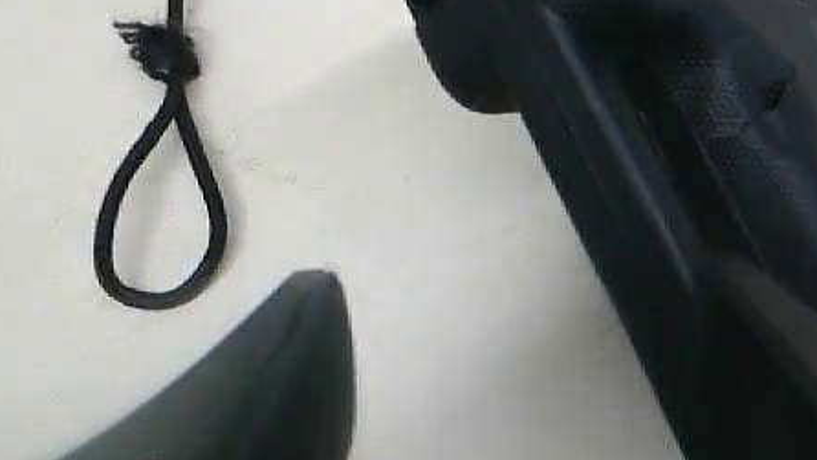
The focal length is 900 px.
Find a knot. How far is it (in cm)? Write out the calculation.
Position in the image: (163, 52)
Endpoints: (156, 24), (156, 79)
Size in the image = 79 - 24 = 55 px
True size ≈ 2.5 cm
Depth = focal length · true size / size in the image = 900 · 2.5 / 55 = 40.9 cm
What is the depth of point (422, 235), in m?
0.376
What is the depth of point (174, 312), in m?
0.385
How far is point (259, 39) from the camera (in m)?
0.399
